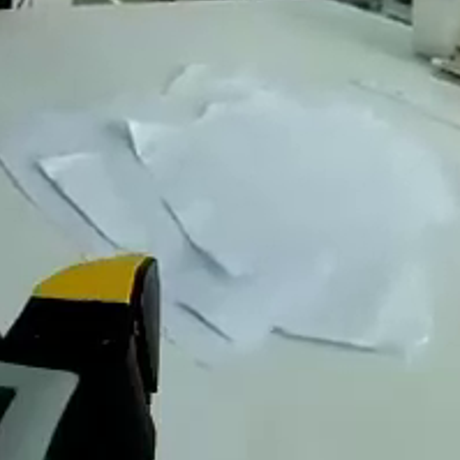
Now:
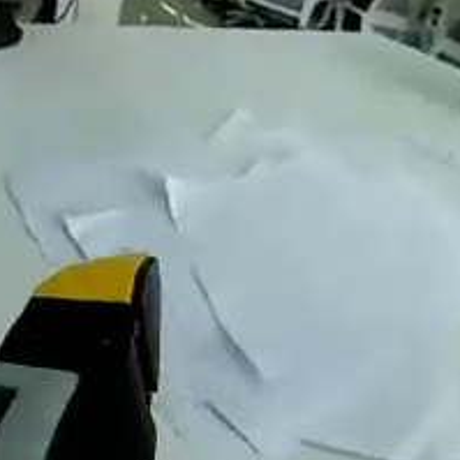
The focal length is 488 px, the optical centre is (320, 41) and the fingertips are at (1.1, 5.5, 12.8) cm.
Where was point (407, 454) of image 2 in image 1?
[373, 339]
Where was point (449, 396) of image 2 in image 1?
[410, 288]
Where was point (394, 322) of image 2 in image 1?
[352, 228]
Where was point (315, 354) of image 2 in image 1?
[281, 255]
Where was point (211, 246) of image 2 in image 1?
[177, 178]
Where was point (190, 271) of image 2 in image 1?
[160, 201]
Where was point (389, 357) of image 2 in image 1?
[352, 256]
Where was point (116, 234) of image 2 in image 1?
[90, 173]
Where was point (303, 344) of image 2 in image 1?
[266, 248]
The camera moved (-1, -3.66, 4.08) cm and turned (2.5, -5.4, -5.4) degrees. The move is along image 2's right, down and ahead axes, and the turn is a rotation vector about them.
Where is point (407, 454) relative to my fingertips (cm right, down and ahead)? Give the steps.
In image 1: (373, 339)
Lens distortion: too large to triangulate
Depth ~ 18.5 cm
Right of the camera ~ 4.6 cm
Down from the camera ~ 21.8 cm
Offset = (right, down, depth) - fingertips = (4.6, 21.8, 18.5) - (1.1, 5.5, 12.8) = (3.5, 16.3, 5.7) cm
Between the fingers? no
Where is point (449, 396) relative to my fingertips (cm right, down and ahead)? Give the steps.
In image 1: (410, 288)
Lens distortion: too large to triangulate
Depth ~ 23.2 cm
Right of the camera ~ 7.9 cm
Down from the camera ~ 21.7 cm
Offset = (right, down, depth) - fingertips = (7.9, 21.7, 23.2) - (1.1, 5.5, 12.8) = (6.8, 16.2, 10.4) cm
Between the fingers? no
